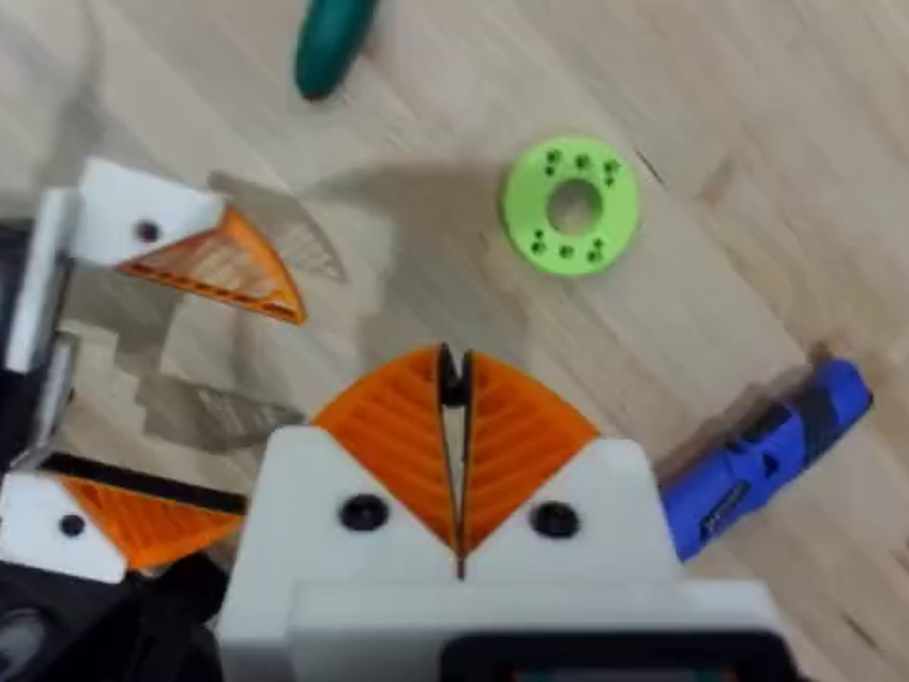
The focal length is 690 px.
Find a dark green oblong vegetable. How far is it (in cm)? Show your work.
Pixel: (334, 31)
Opposite edges: (299, 35), (355, 54)
Size in the image = √((355 − 299)² + (54 − 35)²) = 59 px
True size ≈ 3.3 cm
Distance = focal length × true size ÷ size in the image = 690 × 3.3 ÷ 59 = 38.6 cm
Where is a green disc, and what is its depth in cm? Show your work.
Pixel: (567, 160)
Opposite edges: (570, 137), (570, 275)
Size in the image = 275 − 137 = 138 px
True size ≈ 8.7 cm
Distance = focal length × true size ÷ size in the image = 690 × 8.7 ÷ 138 = 43.5 cm
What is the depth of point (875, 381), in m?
0.513
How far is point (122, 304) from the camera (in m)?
0.450
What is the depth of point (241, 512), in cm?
30.5
